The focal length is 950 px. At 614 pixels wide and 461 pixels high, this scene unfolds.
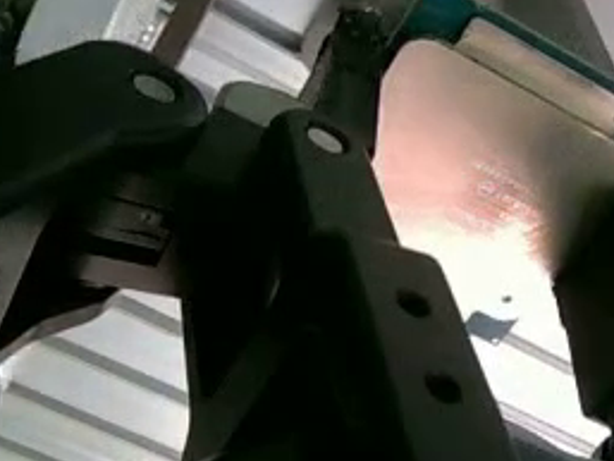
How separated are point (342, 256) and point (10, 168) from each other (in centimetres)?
3.1

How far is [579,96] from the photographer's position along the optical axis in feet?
0.442

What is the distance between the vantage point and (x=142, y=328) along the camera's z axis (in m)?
0.480

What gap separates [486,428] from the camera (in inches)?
2.97

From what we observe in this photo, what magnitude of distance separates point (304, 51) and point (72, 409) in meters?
0.237

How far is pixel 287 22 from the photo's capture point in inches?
15.42

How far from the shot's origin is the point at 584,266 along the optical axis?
0.147m

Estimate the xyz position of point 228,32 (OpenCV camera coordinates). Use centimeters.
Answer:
(-3.2, -8.2, 39.7)

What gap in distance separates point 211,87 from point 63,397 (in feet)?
0.642

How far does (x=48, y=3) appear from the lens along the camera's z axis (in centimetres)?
21.6

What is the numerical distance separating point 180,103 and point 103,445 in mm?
445

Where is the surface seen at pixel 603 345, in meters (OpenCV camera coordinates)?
(0.043, 0.017, 0.134)

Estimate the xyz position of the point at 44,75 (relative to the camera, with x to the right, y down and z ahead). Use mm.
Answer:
(-27, -16, 102)

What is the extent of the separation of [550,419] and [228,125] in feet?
1.357

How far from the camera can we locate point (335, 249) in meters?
0.089

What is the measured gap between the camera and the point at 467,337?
84 millimetres

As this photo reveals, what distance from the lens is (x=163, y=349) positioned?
1.597ft
